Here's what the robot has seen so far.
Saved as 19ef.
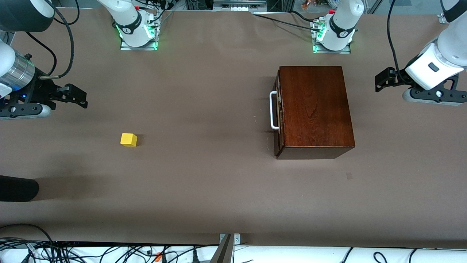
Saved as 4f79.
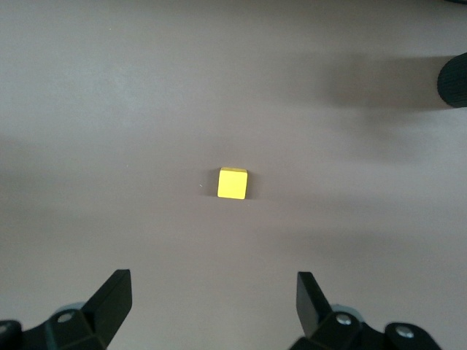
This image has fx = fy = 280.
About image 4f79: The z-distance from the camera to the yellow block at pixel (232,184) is 504 millimetres.
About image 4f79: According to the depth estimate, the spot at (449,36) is 509 millimetres from the camera.
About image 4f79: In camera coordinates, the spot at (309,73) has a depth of 523 millimetres.
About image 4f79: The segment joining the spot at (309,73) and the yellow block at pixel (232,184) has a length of 251 millimetres.
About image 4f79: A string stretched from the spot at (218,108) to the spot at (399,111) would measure 342 millimetres.
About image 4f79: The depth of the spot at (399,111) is 531 millimetres.
